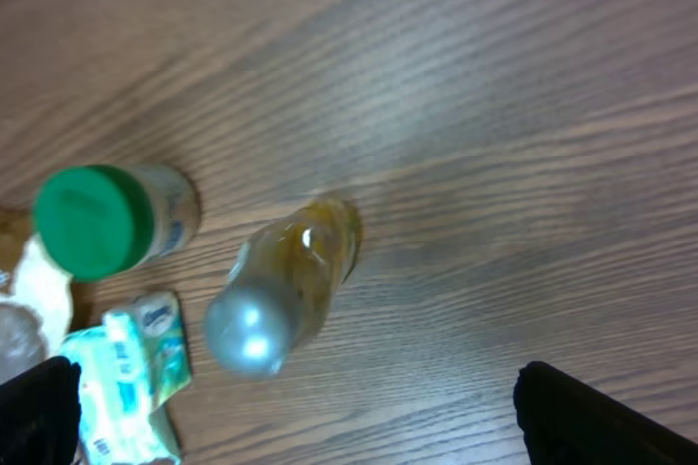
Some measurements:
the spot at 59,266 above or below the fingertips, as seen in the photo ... above
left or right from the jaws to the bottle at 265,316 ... left
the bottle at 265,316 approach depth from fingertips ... 0.042 m
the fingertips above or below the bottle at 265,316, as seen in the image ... below
